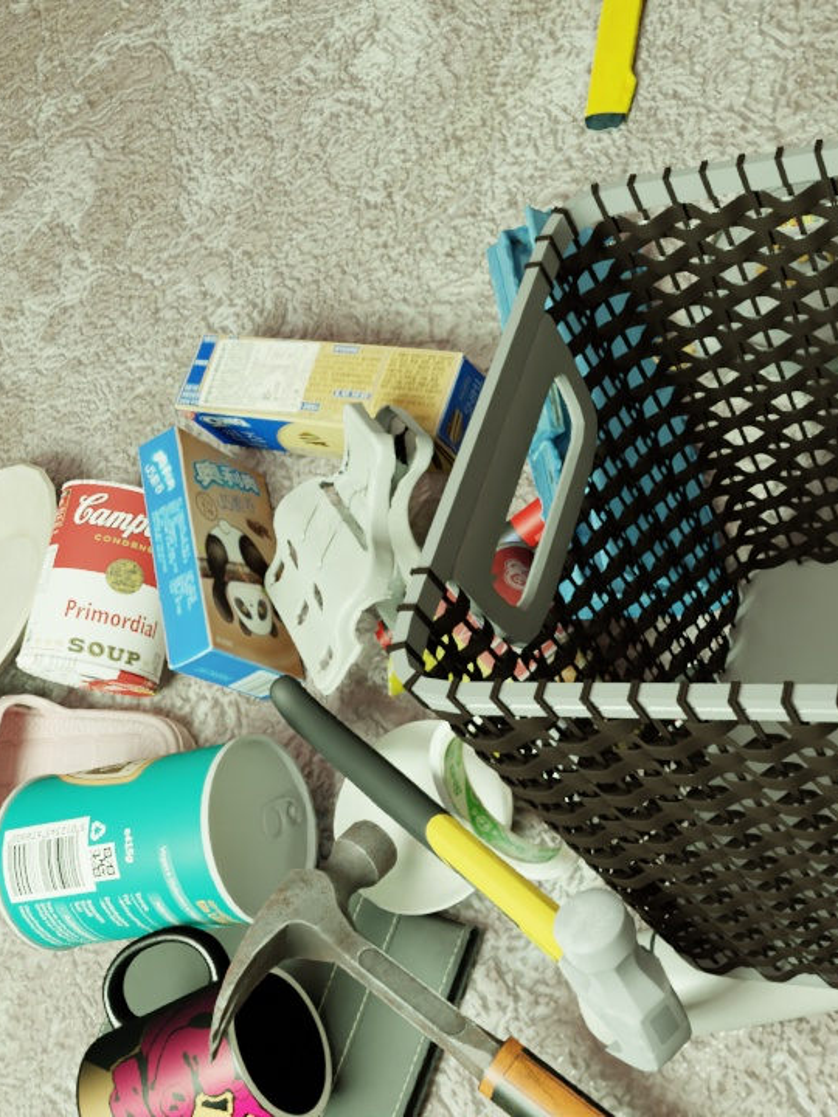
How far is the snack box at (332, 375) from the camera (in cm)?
87.0
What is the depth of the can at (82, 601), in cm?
89.0
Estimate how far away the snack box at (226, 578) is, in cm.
85.2
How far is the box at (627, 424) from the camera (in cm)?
75.1
